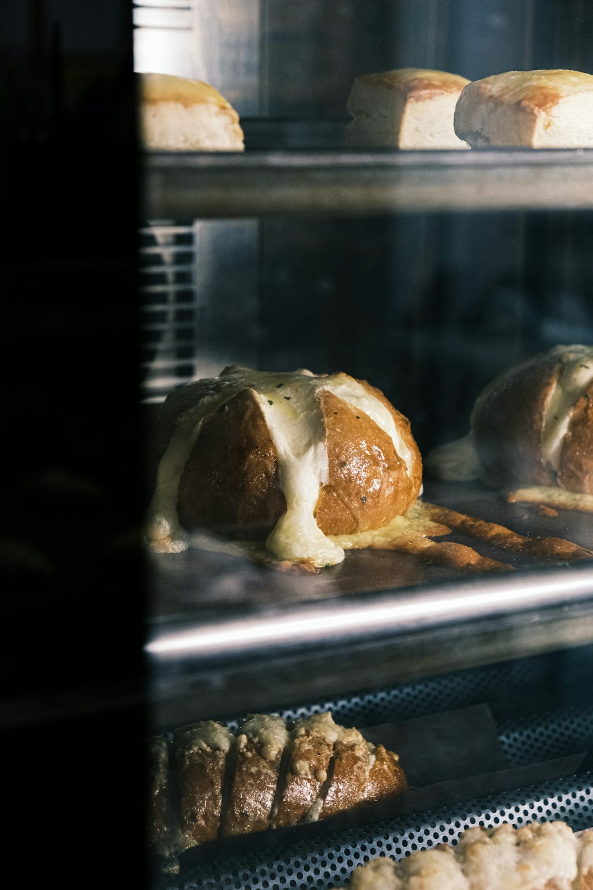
Input: How far does the white bread loaf at (404, 110) sit from the round bread roll at (281, 462) in inches? Answer in JSON.
Output: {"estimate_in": 8}
Input: Roughly how far is point (368, 619) from point (366, 349) in the actual scene in inches? Answer in JSON.
Output: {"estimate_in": 15}
Input: Say whether point (366, 349) sits closer to the lens than the white bread loaf at (404, 110) does. Answer in JSON.
Output: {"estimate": false}
Input: Please tell me whether the round bread roll at (281, 462) or point (505, 441) is farther from the camera. Answer in JSON.
Output: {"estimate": "point (505, 441)"}
Input: For point (378, 116) and point (368, 619), which is farther from the camera? Answer in JSON.
Output: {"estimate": "point (378, 116)"}
